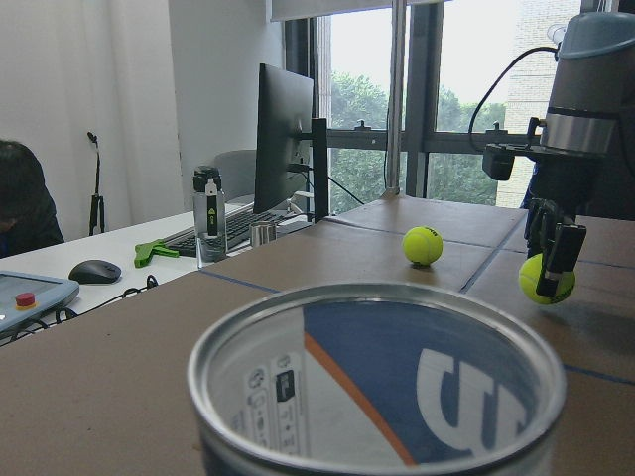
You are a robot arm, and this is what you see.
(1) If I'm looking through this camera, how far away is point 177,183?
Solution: Approximately 234.9 cm.
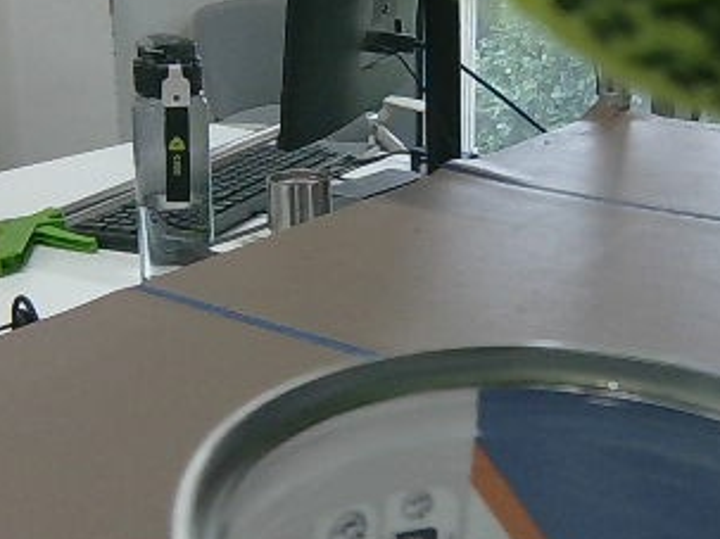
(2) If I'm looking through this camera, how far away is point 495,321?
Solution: Approximately 71.0 cm.
